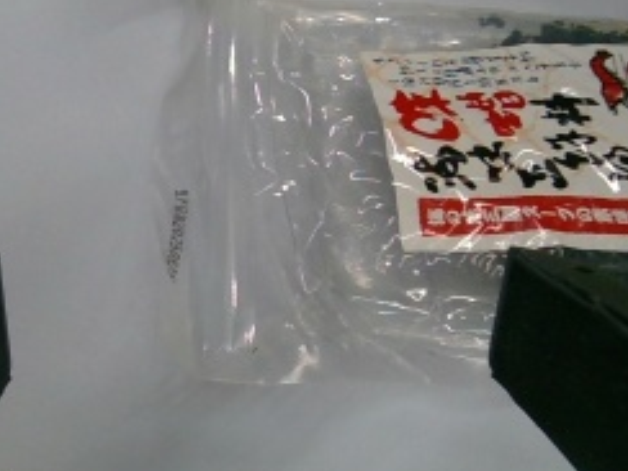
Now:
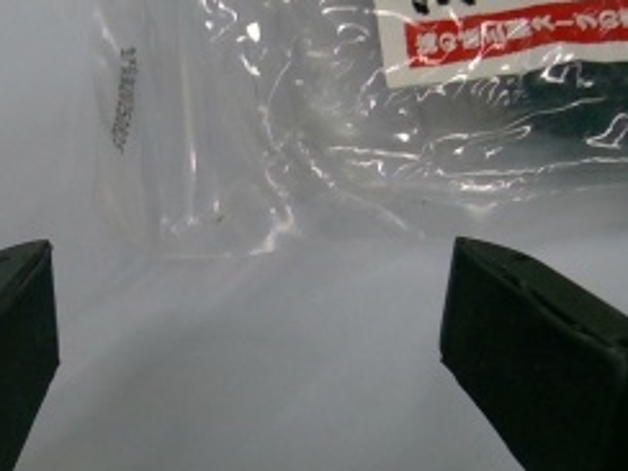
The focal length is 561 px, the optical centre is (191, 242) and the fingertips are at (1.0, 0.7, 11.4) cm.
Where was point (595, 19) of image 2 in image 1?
[573, 213]
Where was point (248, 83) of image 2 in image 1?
[286, 233]
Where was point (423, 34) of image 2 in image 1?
[433, 209]
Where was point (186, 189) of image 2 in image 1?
[226, 319]
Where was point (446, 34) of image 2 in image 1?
[452, 211]
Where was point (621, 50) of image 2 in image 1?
[595, 240]
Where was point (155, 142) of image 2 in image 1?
[201, 273]
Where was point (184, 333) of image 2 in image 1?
[217, 451]
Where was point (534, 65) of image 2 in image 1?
[523, 244]
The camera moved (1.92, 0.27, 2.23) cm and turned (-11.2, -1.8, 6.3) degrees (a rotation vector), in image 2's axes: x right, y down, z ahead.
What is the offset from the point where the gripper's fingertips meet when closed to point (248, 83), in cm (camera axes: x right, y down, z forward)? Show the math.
Same point in image 1: (286, 233)
Lens distortion: small
Without the rotation = (286, 233) rotated by (11.2, 1.8, -6.3) degrees = (299, 110)
Parallax in x = 299 - 248 = 51 px
Pixels from centre = 299 - 191 = 108 px
Depth = (focal length * move right - pixels from centre * move ahead) / parallax = (561 * 1.92 - 108 * 2.23) / 51 = (1077.12 - 240.84) / 51 = 836.28 / 51 = 16.4 cm
Right of the camera = (x - centre x) * depth / focal length = (248 - 191) * 16.4 / 561 = 1.7 cm
Down from the camera = (y - centre y) * depth / focal length = (83 - 242) * 16.4 / 561 = -4.6 cm
Offset = (right, down, depth) - fingertips = (1.7, -4.6, 16.4) - (1.0, 0.7, 11.4) = (0.7, -5.3, 5.0) cm
Is that point where the fingertips would close? no
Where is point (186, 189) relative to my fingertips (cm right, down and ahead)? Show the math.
Same point in image 1: (226, 319)
Lens distortion: small
Without the rotation = (226, 319) rotated by (11.2, 1.8, -6.3) degrees = (246, 204)
Parallax in x = 246 - 186 = 60 px
Pixels from centre = 246 - 191 = 55 px
Depth = (focal length * move right - pixels from centre * move ahead) / parallax = (561 * 1.92 - 55 * 2.23) / 60 = (1077.12 - 122.65) / 60 = 954.47 / 60 = 15.9 cm
Right of the camera = (x - centre x) * depth / focal length = (186 - 191) * 15.9 / 561 = -0.1 cm
Down from the camera = (y - centre y) * depth / focal length = (189 - 242) * 15.9 / 561 = -1.5 cm
Offset = (right, down, depth) - fingertips = (-0.1, -1.5, 15.9) - (1.0, 0.7, 11.4) = (-1.1, -2.2, 4.5) cm
Is that point where the fingertips would close? no
